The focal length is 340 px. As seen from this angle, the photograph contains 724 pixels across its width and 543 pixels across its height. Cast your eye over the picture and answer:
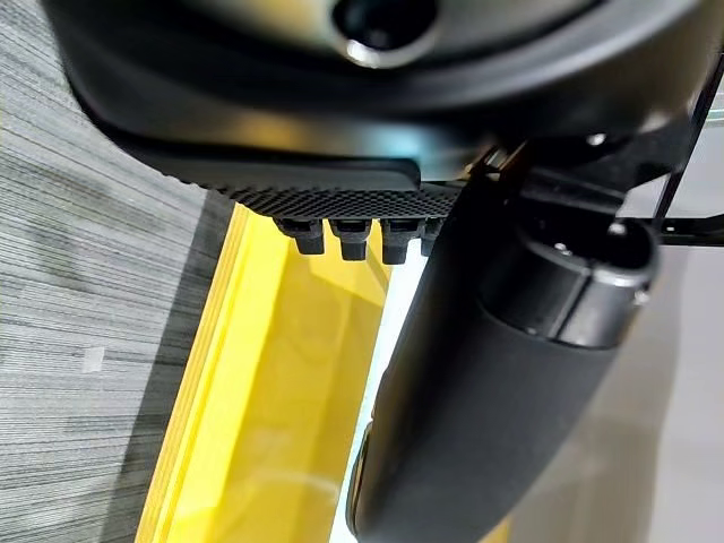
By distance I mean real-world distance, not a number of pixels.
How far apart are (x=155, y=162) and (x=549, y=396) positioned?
0.085 meters

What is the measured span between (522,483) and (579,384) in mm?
30

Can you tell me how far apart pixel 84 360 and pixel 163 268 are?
0.620 ft

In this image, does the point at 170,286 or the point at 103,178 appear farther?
the point at 170,286

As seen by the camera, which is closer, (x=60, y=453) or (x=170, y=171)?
(x=170, y=171)

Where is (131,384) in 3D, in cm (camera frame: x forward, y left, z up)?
(61.0, 44.0, -17.5)

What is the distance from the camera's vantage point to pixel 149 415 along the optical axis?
0.640 m

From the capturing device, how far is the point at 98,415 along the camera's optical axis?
0.574 meters

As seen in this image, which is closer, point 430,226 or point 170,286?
point 430,226

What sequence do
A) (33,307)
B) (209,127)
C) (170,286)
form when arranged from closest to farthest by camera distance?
(209,127)
(33,307)
(170,286)

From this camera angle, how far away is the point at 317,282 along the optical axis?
668 mm

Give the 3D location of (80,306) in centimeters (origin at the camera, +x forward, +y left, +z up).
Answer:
(53.5, 46.8, -3.1)

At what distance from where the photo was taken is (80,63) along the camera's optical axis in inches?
1.82

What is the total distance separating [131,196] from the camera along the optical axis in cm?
57.3

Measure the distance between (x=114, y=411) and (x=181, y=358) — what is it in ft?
0.436

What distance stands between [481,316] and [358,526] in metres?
0.084

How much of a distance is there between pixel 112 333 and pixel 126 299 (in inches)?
2.37

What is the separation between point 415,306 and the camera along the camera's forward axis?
0.075 metres

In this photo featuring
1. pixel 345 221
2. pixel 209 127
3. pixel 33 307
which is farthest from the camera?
pixel 33 307

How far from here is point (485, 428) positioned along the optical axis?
70 millimetres

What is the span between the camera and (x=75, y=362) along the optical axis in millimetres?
537

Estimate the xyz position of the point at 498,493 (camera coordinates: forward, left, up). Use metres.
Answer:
(0.078, -0.028, -0.048)

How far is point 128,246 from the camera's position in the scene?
579 millimetres
